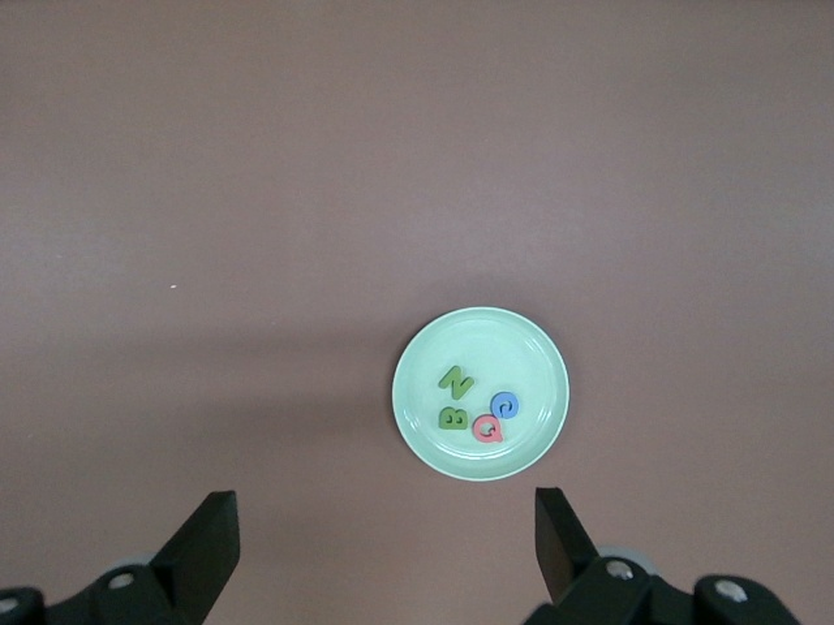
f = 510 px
Before I do anything, I need to know how wide the mint green plate at 497,348 is.
Answer:
My estimate is 19.6 centimeters.
